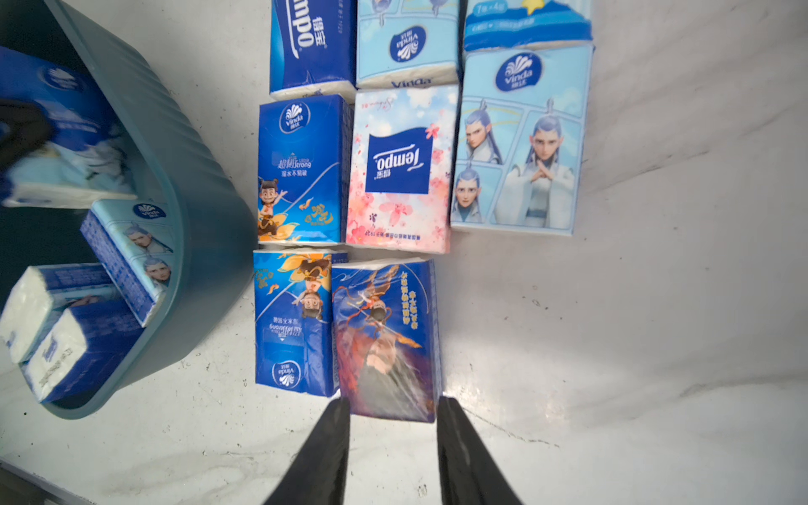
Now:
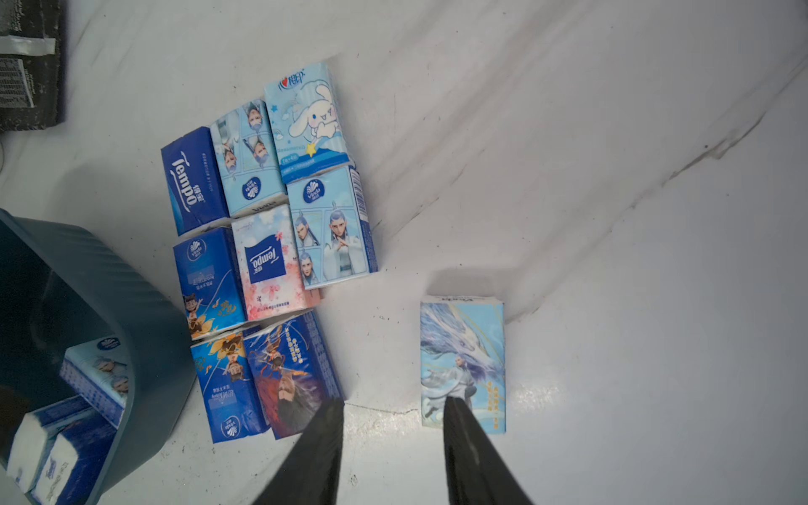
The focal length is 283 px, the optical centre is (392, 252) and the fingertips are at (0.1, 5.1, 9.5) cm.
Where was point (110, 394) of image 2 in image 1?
[140, 277]
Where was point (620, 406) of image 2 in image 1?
out of view
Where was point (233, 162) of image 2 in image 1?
out of view
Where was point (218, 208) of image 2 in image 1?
[342, 63]
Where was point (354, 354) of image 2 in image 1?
[476, 338]
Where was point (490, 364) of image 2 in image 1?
out of view
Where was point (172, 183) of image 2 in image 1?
[280, 7]
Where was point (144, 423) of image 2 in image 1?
[177, 328]
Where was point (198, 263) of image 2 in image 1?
[292, 138]
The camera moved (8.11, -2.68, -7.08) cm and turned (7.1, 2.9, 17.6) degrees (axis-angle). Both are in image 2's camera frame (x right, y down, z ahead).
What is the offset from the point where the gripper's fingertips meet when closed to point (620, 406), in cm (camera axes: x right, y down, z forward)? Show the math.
Same point in image 1: out of view, so can't triangulate
Depth by eye ≈ 17.7 cm
Right of the camera ≈ 14.4 cm
Down from the camera ≈ 9.0 cm
Offset = (right, down, depth) - fingertips = (14.4, 9.0, 17.7) - (0.1, 5.1, 9.5) = (14.3, 3.9, 8.2) cm
Is that point where the fingertips would close? no
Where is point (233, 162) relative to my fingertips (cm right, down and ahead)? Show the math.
Same point in image 1: out of view, so can't triangulate
Depth by eye ≈ 21.9 cm
Right of the camera ≈ -12.2 cm
Down from the camera ≈ -6.5 cm
Offset = (right, down, depth) - fingertips = (-12.2, -6.5, 21.9) - (0.1, 5.1, 9.5) = (-12.3, -11.6, 12.4) cm
Is that point where the fingertips would close? no
